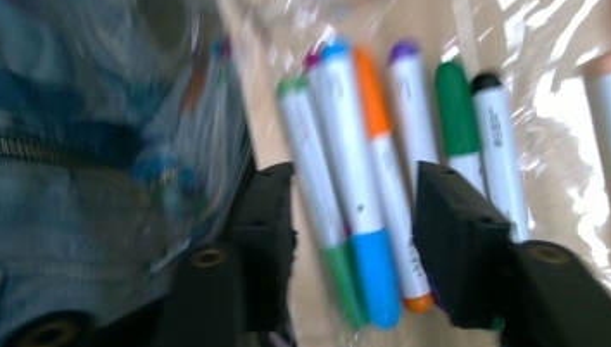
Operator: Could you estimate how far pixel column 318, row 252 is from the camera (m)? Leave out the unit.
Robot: 0.205
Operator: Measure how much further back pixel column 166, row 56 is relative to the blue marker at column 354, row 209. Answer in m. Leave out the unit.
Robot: 0.053
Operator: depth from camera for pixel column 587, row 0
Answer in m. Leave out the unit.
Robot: 0.170
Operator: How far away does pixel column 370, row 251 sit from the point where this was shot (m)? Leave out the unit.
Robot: 0.183
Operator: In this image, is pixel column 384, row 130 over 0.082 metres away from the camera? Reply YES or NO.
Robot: YES
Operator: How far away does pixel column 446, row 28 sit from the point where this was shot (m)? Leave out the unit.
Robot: 0.184
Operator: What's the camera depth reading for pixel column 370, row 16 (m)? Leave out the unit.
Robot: 0.190
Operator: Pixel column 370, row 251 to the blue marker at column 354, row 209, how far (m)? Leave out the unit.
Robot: 0.021
